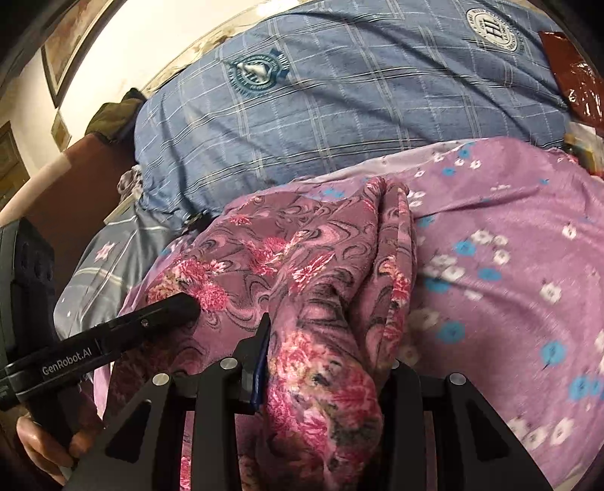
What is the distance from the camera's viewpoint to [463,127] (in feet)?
0.98

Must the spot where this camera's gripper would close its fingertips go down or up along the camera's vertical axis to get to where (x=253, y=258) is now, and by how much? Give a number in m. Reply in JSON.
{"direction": "up", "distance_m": 0.036}

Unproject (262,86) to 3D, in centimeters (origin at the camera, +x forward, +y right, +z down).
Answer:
(38.1, -9.2, -35.9)

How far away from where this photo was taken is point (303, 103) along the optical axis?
1.256 feet

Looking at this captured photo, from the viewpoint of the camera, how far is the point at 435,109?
304mm

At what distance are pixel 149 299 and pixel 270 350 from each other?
0.11 metres

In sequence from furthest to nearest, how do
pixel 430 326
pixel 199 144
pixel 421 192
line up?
1. pixel 199 144
2. pixel 421 192
3. pixel 430 326

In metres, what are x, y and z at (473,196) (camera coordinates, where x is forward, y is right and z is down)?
(0.248, 0.230, -0.085)

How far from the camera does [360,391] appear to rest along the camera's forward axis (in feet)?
0.20

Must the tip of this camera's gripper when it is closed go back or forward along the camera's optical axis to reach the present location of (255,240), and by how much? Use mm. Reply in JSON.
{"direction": "forward", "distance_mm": 75}

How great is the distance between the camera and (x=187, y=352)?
5.11 inches

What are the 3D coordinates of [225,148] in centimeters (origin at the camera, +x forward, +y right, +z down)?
(46.2, -18.2, -24.7)

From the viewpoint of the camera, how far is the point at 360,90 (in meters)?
0.33

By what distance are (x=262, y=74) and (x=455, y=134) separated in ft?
1.31

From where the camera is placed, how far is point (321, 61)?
324 mm

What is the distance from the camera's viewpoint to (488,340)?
13.6cm

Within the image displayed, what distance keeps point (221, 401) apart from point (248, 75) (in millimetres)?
547

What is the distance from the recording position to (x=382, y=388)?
0.07 metres

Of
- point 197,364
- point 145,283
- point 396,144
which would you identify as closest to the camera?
point 197,364

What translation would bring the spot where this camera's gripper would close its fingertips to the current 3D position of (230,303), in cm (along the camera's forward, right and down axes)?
(2.1, -5.3, -0.5)

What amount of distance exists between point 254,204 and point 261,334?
0.18m

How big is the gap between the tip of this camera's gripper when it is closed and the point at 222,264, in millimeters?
89

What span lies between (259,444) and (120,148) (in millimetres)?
1003

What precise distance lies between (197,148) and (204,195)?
4.84 inches

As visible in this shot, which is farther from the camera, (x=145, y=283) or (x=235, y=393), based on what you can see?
(x=145, y=283)

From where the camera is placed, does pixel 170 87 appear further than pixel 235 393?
Yes
